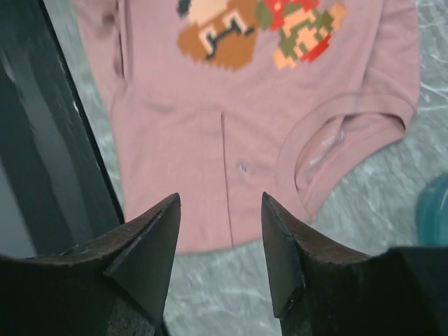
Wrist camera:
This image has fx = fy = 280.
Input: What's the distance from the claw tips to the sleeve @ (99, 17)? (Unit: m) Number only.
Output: 0.315
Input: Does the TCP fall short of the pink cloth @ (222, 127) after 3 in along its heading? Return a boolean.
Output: True
